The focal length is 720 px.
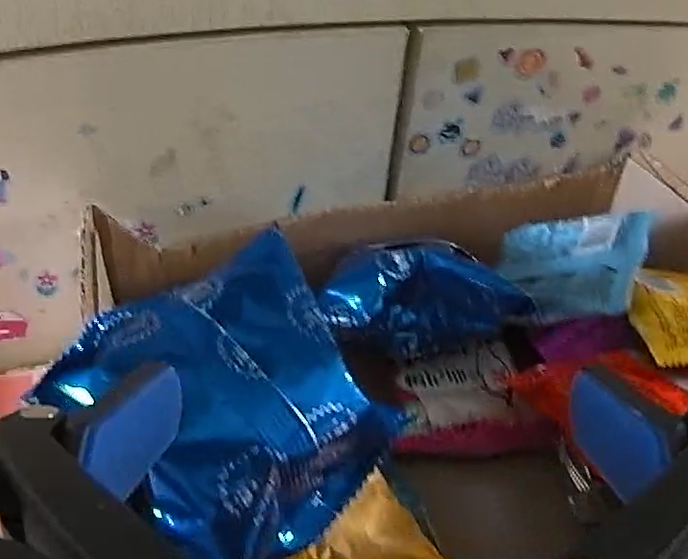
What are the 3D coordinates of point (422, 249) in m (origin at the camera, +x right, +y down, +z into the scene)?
(0.031, -0.011, 0.278)

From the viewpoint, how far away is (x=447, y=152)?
13.00 inches

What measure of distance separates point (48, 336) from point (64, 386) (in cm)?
17.9

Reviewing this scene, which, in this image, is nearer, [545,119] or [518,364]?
[518,364]

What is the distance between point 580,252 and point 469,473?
0.106 meters

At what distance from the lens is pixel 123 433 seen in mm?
114

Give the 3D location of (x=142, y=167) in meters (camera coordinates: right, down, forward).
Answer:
(-0.083, -0.045, 0.282)

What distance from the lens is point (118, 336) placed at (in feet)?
0.568

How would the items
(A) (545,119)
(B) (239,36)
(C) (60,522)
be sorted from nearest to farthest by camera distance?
(C) (60,522)
(B) (239,36)
(A) (545,119)

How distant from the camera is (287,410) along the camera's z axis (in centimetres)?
16.8

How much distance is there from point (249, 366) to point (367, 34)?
160 millimetres

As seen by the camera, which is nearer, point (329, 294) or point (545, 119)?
point (329, 294)

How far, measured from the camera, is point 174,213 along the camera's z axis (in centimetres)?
30.2

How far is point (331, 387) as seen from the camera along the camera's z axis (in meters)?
0.177

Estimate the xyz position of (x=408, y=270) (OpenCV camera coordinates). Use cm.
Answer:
(2.5, -0.3, 27.4)

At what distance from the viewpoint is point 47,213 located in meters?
0.281

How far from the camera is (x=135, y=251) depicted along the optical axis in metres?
0.302

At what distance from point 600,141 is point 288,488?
0.881 ft

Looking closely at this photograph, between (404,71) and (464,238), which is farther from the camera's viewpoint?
(464,238)

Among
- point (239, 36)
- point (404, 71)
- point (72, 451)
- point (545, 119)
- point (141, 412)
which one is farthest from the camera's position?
point (545, 119)

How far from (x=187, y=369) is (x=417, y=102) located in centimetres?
18.2

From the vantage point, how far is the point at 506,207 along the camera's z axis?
358 mm

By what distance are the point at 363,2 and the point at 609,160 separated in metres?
0.183
